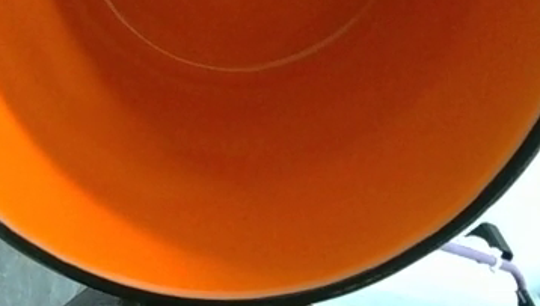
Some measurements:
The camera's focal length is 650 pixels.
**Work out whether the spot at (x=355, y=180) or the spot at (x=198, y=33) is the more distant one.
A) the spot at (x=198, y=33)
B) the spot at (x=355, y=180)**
A) the spot at (x=198, y=33)

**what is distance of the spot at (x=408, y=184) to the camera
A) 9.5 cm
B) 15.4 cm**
A) 9.5 cm

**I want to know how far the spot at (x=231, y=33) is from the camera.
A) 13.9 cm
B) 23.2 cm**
A) 13.9 cm

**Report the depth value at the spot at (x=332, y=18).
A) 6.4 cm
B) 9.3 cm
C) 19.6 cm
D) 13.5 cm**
D) 13.5 cm

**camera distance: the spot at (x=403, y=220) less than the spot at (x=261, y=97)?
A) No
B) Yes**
B) Yes

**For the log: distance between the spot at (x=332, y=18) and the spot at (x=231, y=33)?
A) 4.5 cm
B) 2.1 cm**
B) 2.1 cm

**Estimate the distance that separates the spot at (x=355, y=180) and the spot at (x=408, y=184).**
1.0 cm

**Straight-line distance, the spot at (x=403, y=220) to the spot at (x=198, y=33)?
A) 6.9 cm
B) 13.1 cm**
A) 6.9 cm

